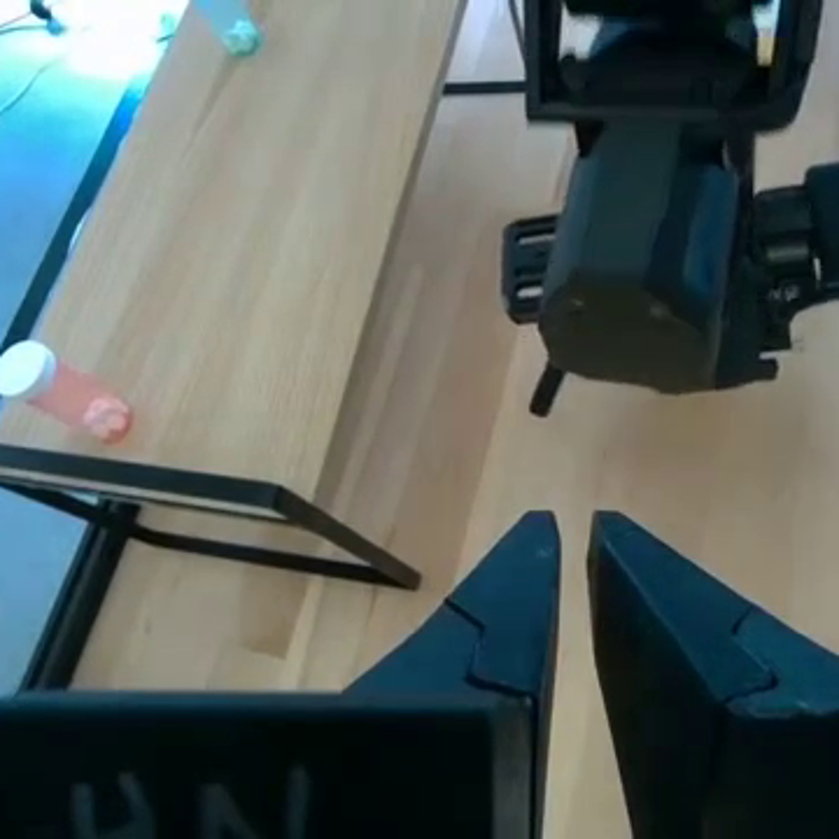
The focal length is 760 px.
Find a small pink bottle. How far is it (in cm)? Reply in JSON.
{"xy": [33, 381], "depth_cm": 32.4}
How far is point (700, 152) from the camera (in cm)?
22.5
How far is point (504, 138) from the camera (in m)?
0.59
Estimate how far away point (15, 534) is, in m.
1.51
